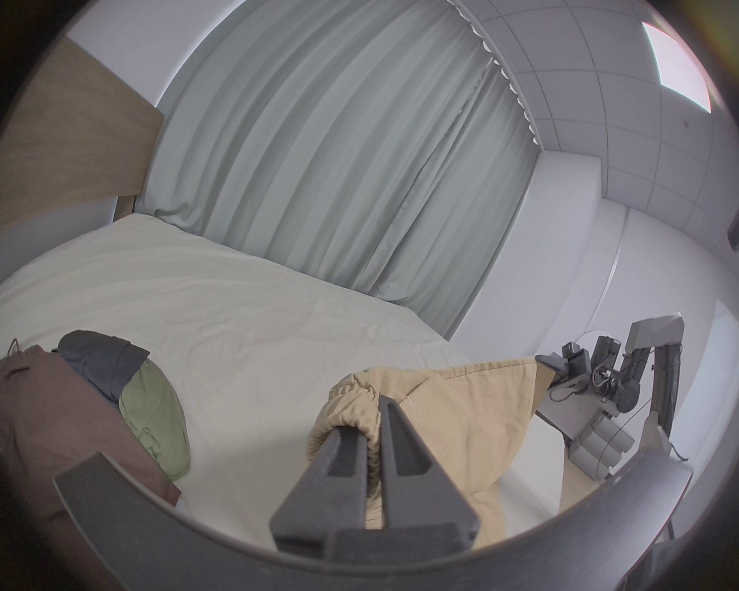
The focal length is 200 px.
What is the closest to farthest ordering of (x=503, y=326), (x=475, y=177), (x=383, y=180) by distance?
(x=383, y=180)
(x=475, y=177)
(x=503, y=326)

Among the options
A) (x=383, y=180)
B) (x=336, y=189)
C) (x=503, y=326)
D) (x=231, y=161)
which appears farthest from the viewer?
(x=503, y=326)

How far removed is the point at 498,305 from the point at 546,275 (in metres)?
0.584

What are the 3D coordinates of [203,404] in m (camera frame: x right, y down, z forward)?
(-0.251, 0.163, 0.222)

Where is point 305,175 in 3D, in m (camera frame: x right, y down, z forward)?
(-0.340, -0.638, 0.931)

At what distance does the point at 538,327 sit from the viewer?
160.0cm

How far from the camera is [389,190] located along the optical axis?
117.2 centimetres

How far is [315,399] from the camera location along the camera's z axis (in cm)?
36.0

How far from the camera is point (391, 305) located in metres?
1.474

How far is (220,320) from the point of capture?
40.4 centimetres

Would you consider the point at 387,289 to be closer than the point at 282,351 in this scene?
No

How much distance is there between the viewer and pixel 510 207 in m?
1.733

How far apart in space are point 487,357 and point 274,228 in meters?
2.124

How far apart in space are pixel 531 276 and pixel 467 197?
105.4cm

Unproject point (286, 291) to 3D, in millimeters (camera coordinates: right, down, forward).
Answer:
(-333, -19, 771)

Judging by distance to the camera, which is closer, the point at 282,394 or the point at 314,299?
the point at 282,394

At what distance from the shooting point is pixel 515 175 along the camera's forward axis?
5.199 feet

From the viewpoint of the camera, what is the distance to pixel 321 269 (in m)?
1.215

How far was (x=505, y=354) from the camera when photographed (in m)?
1.693

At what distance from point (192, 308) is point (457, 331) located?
2.246 m

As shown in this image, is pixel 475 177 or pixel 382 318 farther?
pixel 475 177

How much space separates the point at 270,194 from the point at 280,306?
0.630 meters

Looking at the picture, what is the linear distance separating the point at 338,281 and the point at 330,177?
654mm
